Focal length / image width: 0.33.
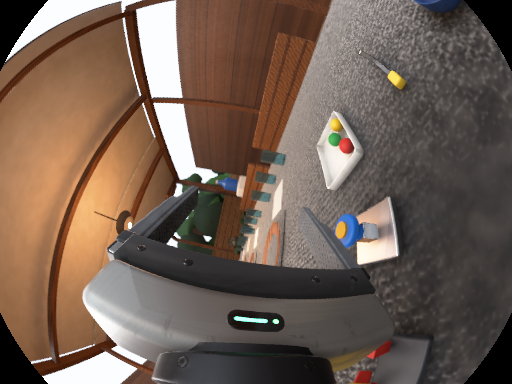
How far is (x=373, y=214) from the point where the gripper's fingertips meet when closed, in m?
0.192

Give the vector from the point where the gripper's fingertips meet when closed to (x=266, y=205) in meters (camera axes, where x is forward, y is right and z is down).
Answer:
(1.246, 0.098, 0.098)

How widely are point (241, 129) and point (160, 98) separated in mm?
3401

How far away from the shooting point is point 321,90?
553mm

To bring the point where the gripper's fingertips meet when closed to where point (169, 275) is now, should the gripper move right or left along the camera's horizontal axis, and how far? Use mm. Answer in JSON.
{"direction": "left", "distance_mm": 26}

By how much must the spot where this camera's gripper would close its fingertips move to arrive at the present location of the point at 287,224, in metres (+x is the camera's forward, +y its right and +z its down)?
(0.533, 0.148, 0.127)

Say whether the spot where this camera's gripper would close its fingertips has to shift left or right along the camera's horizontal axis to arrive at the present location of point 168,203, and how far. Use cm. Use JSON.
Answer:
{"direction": "left", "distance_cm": 6.9}

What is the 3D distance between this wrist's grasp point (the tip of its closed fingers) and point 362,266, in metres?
0.222

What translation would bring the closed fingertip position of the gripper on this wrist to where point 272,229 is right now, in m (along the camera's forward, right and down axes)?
(0.747, 0.102, 0.197)

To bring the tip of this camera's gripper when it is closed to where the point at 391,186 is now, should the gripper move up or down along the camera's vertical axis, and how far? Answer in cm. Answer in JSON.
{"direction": "up", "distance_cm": 2.6}

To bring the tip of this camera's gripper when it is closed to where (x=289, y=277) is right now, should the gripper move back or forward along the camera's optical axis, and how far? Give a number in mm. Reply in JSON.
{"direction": "back", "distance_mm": 138}

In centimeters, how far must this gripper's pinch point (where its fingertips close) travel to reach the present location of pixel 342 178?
24.7

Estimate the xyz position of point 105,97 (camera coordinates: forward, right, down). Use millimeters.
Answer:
(1752, -2540, -1595)

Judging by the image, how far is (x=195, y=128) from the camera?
5972 mm

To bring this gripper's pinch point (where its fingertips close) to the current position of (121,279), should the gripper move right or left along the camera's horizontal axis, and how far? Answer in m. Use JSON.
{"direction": "left", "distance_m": 0.041}

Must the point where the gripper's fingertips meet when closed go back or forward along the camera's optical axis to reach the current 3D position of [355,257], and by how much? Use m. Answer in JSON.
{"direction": "forward", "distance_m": 0.052}

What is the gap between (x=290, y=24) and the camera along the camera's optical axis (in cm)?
253.1

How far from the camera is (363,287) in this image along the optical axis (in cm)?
6.5

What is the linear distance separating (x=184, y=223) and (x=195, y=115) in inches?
202.56

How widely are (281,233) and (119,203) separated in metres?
3.743
